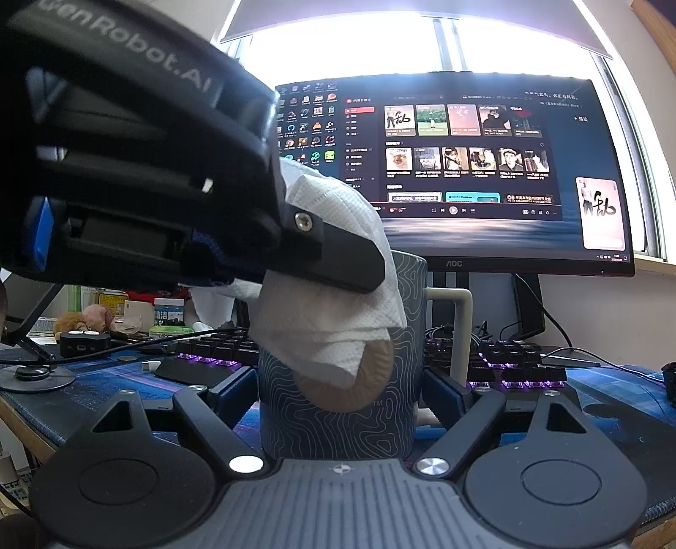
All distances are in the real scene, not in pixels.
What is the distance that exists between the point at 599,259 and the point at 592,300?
250 millimetres

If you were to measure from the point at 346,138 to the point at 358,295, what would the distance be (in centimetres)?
43.6

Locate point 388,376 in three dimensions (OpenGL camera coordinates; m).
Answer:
(0.017, -0.027, -0.106)

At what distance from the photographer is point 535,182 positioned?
371 millimetres

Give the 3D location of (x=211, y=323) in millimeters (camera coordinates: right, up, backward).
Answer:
(-216, -42, -498)

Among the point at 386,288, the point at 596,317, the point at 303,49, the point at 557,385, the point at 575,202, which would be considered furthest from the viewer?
the point at 303,49

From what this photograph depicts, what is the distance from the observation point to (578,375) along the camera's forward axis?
26.9 centimetres

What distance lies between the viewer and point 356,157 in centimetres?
45.0

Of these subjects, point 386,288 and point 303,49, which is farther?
point 303,49

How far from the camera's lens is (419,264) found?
0.386 feet

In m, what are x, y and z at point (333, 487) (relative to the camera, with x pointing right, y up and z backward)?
(-0.001, -0.036, -0.052)

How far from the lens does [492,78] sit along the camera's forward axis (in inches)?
15.17

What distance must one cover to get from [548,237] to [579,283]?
0.838 ft

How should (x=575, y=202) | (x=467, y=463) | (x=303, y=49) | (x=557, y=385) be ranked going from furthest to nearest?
(x=303, y=49)
(x=575, y=202)
(x=557, y=385)
(x=467, y=463)

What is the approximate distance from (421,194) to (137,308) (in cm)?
48.1

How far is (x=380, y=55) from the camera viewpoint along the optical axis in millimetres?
688

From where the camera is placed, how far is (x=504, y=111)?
1.253ft

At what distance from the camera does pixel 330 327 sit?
0.310ft

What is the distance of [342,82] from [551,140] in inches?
14.12

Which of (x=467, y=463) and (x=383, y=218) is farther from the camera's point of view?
(x=383, y=218)

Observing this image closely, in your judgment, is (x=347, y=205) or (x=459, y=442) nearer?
(x=459, y=442)

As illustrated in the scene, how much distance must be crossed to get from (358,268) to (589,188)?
0.46 metres

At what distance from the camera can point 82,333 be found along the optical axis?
0.849 ft
